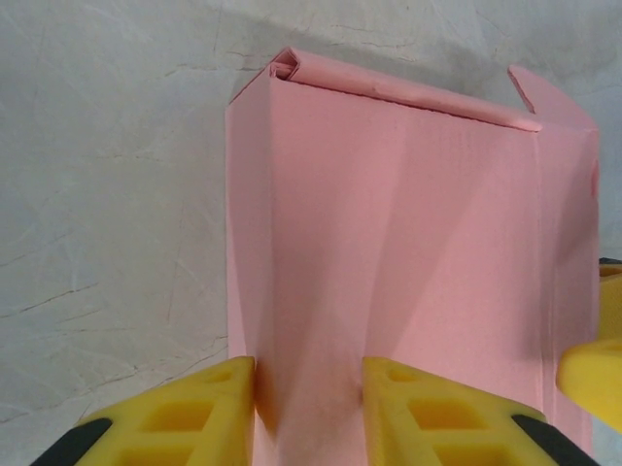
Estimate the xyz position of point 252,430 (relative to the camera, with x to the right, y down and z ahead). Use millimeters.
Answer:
(-12, 44, 85)

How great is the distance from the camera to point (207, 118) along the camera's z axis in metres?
0.113

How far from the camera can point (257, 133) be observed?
9.2 cm

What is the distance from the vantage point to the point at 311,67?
0.086 metres

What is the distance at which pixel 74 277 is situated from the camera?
9.5 centimetres

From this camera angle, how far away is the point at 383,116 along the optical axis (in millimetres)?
100

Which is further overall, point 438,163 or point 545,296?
point 545,296

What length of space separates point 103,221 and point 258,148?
4.5 cm

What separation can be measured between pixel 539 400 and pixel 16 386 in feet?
0.527

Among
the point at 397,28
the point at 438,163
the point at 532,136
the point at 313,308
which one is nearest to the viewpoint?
the point at 313,308

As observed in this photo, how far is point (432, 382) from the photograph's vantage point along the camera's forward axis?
74 mm

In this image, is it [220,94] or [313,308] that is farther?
[220,94]

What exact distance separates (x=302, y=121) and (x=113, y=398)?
0.087 meters

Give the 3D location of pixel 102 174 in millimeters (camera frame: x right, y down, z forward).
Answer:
(-53, -16, 99)

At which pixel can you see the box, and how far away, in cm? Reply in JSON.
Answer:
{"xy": [408, 223], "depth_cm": 10.4}

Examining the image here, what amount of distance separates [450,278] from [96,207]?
99mm

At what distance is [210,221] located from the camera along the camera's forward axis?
0.114 metres

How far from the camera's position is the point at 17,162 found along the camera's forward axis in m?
0.089
